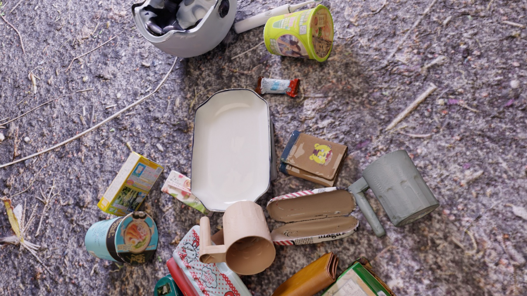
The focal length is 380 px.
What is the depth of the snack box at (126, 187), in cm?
83.4
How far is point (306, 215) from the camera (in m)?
0.626
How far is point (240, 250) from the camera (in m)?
0.719
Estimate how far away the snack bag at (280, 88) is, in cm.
81.7
